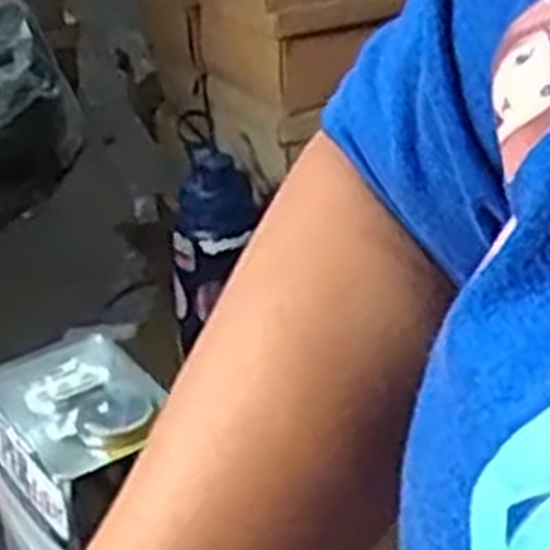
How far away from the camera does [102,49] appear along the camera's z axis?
2.147 metres

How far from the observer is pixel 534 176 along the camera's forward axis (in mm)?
195

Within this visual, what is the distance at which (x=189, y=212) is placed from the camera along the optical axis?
109.9cm

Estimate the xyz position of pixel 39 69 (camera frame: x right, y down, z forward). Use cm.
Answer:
(-33.4, -29.4, 167.6)

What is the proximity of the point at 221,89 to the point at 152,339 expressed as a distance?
318mm

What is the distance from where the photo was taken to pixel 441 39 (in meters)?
0.295

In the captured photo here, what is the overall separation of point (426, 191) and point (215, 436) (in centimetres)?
9.1

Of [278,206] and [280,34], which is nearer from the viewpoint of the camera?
[278,206]

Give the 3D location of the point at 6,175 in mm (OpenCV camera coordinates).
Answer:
(-375, -142, 1670)

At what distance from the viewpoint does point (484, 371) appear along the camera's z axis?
7.63 inches

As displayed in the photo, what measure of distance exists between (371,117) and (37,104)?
1402mm

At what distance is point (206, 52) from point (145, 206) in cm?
43.7

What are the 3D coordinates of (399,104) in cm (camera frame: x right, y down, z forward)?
(3.5, -4.8, 32.4)

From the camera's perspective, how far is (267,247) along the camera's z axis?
1.173 ft

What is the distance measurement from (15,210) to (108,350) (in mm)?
795

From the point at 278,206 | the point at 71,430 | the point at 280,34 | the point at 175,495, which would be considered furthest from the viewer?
the point at 280,34

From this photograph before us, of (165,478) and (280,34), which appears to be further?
(280,34)

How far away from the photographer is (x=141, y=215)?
5.429 feet

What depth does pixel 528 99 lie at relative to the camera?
0.695 feet

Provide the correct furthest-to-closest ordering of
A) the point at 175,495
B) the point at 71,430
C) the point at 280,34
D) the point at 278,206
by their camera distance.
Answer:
the point at 280,34
the point at 71,430
the point at 278,206
the point at 175,495

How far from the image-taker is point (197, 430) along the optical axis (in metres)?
0.343

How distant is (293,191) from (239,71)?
0.852 m
